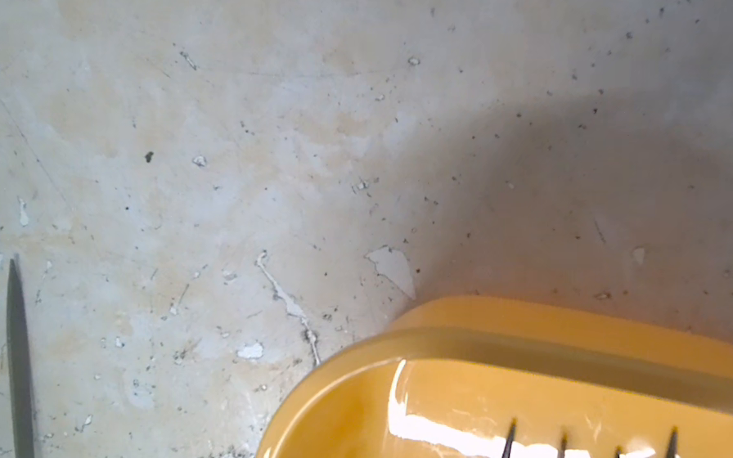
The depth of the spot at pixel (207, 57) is 19.2 cm.
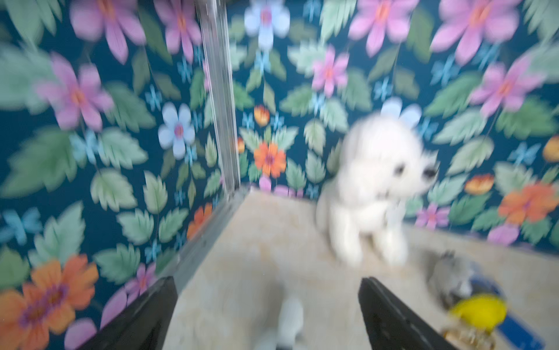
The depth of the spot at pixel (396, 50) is 30.5 cm.
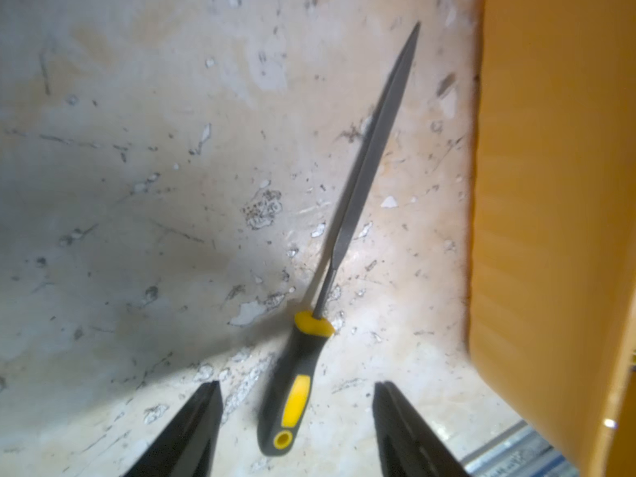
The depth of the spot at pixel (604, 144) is 8.4 cm.
